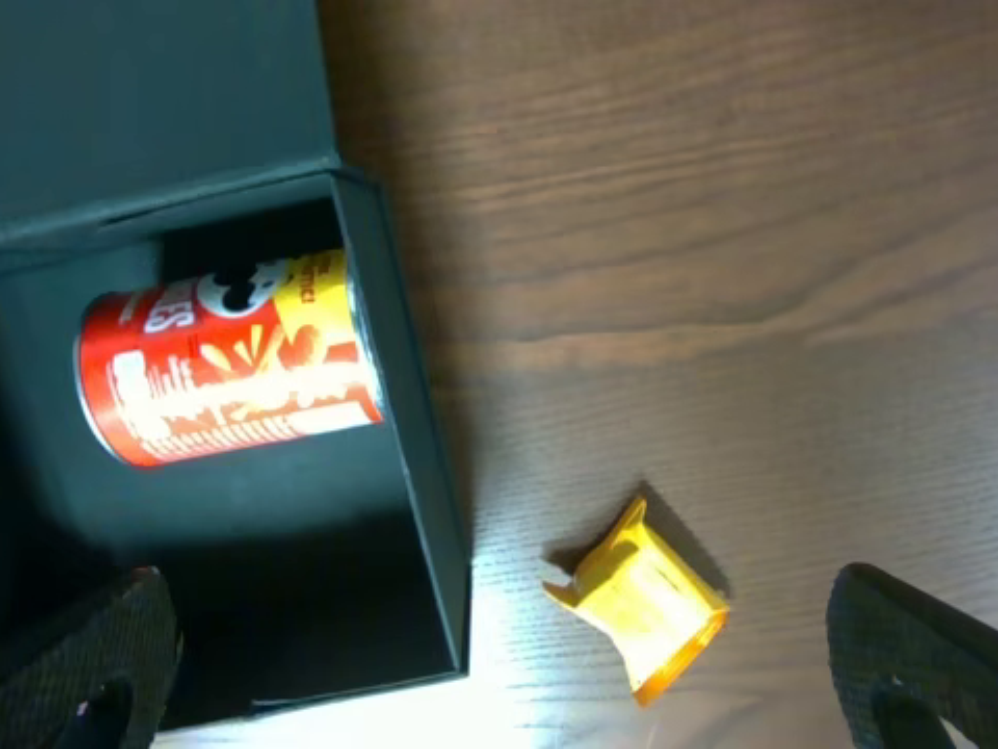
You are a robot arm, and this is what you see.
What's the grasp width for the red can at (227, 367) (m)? The red can at (227, 367): about 0.062 m.
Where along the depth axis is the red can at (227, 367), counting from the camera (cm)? Around 22.6 cm.
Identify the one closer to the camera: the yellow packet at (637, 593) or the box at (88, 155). I'd say the box.
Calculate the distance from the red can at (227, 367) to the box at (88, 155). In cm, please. 7.9 cm
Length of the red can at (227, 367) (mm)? Around 97 mm, longest side.
